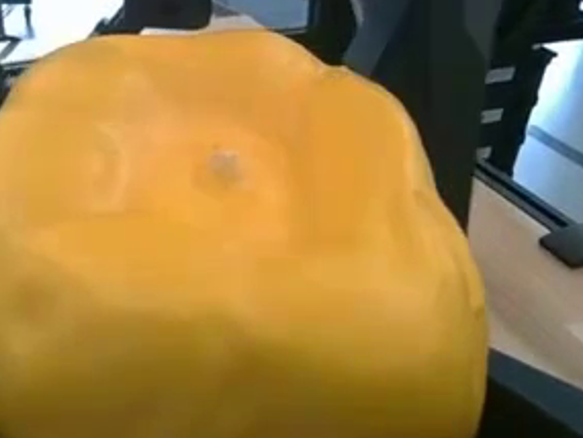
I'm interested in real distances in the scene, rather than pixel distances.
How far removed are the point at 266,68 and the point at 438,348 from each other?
0.040 meters

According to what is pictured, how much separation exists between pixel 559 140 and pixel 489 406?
2.590m

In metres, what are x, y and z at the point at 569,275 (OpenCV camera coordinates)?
(0.143, 0.030, 0.382)

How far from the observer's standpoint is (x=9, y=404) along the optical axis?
0.220ft

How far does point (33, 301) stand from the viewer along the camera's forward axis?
0.214 ft

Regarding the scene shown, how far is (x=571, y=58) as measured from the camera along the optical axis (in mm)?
3234

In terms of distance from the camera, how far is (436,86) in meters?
0.123

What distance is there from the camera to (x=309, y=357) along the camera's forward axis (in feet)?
0.223

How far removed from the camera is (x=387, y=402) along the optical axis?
2.77 inches

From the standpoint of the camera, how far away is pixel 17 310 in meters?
0.066

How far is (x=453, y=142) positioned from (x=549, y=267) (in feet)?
0.943

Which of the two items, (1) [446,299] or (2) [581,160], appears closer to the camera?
(1) [446,299]

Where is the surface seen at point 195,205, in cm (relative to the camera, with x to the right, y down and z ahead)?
(-1.1, -0.1, 7.4)

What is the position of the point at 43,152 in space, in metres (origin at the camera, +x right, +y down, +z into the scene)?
(-0.029, -0.008, 0.073)

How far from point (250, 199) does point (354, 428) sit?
0.027 m

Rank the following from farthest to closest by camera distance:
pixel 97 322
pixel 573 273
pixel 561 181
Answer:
1. pixel 561 181
2. pixel 573 273
3. pixel 97 322

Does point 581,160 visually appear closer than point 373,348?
No

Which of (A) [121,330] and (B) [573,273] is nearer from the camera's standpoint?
(A) [121,330]

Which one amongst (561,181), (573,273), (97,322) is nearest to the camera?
(97,322)

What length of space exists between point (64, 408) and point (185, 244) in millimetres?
21

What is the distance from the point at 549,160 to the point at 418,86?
238.3 centimetres

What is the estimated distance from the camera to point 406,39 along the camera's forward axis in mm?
132

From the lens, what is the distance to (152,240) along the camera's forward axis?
6.9 cm
